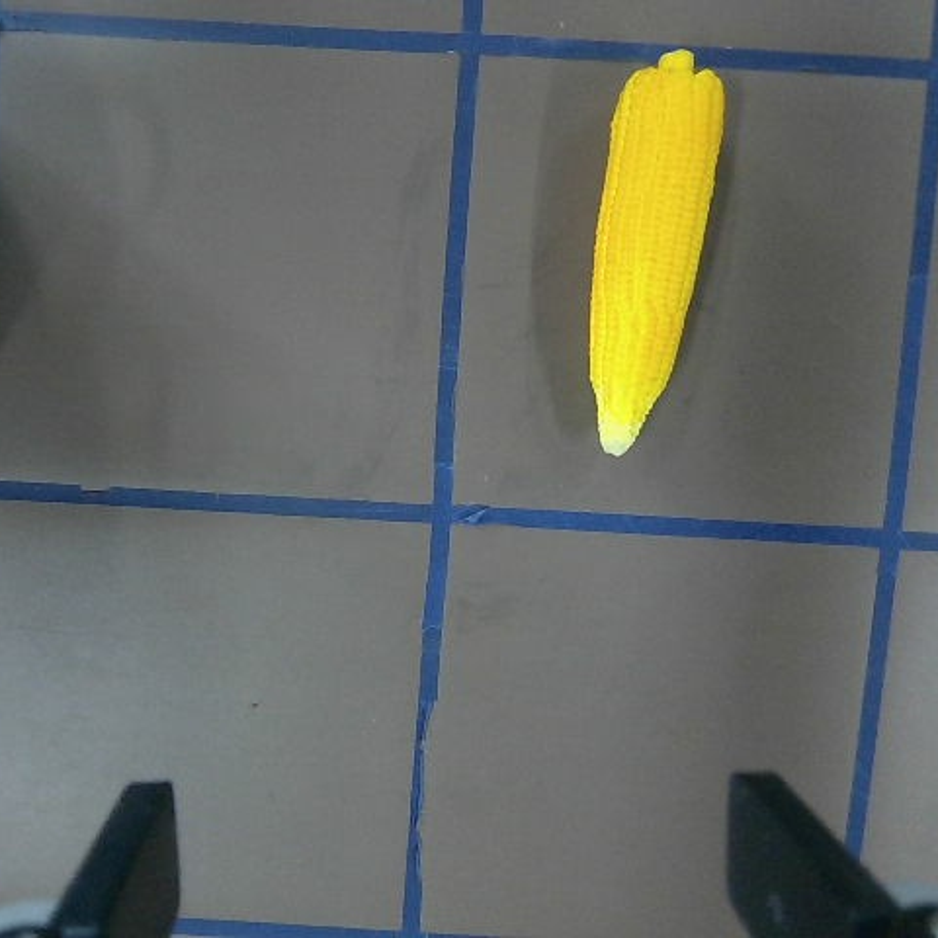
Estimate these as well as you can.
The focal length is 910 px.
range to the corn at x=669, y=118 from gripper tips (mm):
350
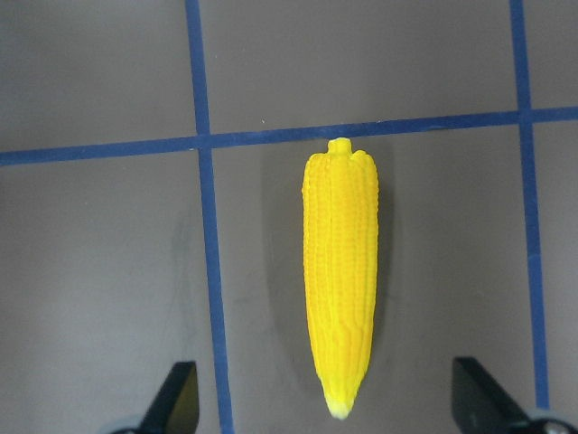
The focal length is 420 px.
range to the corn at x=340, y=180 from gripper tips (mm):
129
